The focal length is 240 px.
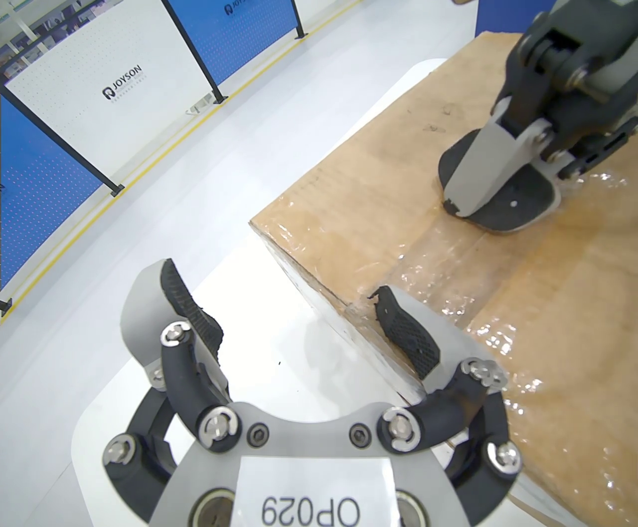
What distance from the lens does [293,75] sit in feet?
7.489

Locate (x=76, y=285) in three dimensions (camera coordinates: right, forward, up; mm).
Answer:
(-1683, 1629, -114)

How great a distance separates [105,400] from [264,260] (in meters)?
0.298

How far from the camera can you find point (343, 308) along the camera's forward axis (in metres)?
0.115

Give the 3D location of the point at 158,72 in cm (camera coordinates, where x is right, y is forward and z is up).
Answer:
(-135.3, 199.9, 175.6)

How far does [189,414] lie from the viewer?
0.218ft

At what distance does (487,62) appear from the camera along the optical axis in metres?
0.174

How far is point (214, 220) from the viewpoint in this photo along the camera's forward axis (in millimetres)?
1501

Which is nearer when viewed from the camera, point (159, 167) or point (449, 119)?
point (449, 119)

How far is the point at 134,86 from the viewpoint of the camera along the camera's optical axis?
6.343ft

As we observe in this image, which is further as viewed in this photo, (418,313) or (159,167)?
(159,167)

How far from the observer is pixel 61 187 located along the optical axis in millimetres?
1885

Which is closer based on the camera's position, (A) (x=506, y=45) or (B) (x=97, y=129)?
(A) (x=506, y=45)

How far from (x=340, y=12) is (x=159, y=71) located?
8.439 ft

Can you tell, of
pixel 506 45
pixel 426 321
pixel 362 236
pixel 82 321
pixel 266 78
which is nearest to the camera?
pixel 426 321

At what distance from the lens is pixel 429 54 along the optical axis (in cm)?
179.8

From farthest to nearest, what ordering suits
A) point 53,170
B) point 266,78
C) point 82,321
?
point 266,78
point 53,170
point 82,321

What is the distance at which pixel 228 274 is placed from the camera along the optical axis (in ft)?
1.221

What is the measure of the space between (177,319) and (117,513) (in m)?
0.348

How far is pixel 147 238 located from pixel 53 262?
1.140 m

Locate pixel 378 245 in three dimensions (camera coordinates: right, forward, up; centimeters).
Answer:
(3.6, 12.4, 1.2)

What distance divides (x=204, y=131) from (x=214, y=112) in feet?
1.130

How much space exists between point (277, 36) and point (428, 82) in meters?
3.466
